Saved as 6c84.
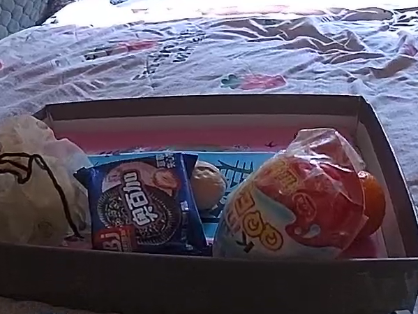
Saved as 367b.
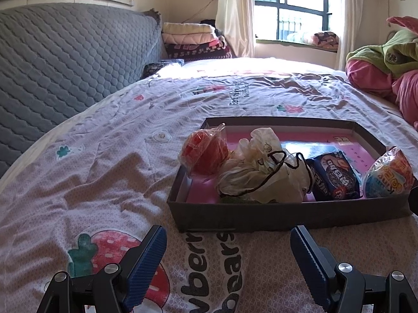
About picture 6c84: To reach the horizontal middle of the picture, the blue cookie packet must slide right.
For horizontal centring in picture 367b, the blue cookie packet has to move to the left.
